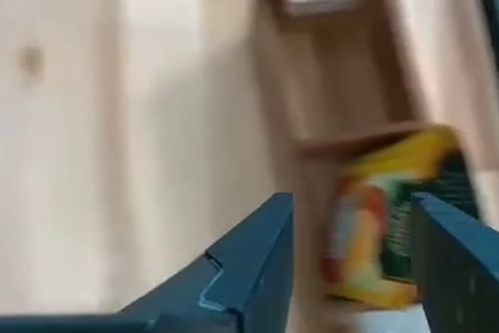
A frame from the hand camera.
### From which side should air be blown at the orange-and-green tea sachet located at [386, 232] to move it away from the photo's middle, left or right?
left

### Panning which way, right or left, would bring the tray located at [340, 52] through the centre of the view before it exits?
right

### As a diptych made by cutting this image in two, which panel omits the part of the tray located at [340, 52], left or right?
left

